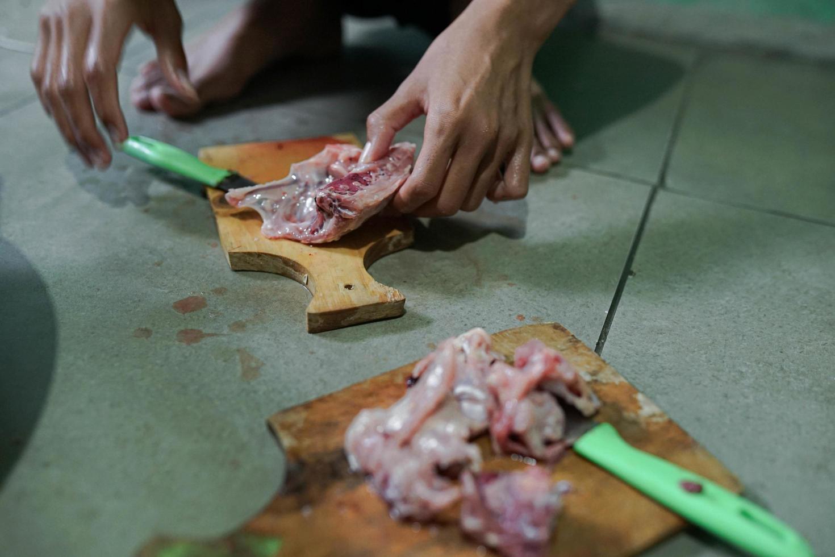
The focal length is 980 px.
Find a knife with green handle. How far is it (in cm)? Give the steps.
Pixel: (181, 163)
Opposite edges: (122, 142), (255, 183)
Apparent span = sqrt((255 - 122)^2 + (183 - 142)^2) = 139 px
Physical span: about 11.8 cm
Distance = focal length * physical span / apparent span = 980 * 11.8 / 139 = 83.2 cm
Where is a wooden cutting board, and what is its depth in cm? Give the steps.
Pixel: (304, 261)
Opposite edges: (205, 147), (397, 316)
Apparent span = sqrt((397 - 205)^2 + (316 - 147)^2) = 256 px
Physical span: about 19.7 cm
Distance = focal length * physical span / apparent span = 980 * 19.7 / 256 = 75.4 cm
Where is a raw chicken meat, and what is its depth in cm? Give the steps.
Pixel: (326, 193)
Opposite edges: (229, 203), (410, 166)
Apparent span = sqrt((410 - 229)^2 + (203 - 166)^2) = 185 px
Physical span: about 14.6 cm
Distance = focal length * physical span / apparent span = 980 * 14.6 / 185 = 77.3 cm
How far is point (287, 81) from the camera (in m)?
1.089
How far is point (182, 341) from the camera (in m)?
0.700
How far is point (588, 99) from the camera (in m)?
1.114
